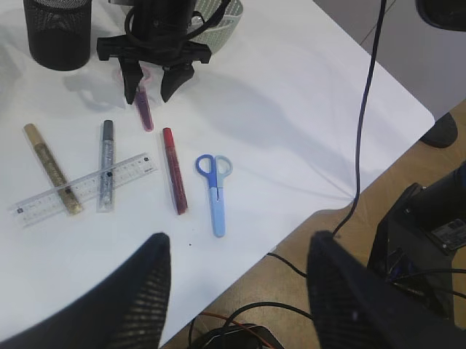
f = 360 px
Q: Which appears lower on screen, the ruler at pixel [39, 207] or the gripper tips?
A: the gripper tips
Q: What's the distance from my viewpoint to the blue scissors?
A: 49 cm
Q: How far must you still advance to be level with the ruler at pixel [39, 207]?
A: 25 cm
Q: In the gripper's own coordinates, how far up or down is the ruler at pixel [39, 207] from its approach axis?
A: 11 cm down
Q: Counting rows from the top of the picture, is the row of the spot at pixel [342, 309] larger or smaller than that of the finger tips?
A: larger
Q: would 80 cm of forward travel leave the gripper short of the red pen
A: nope
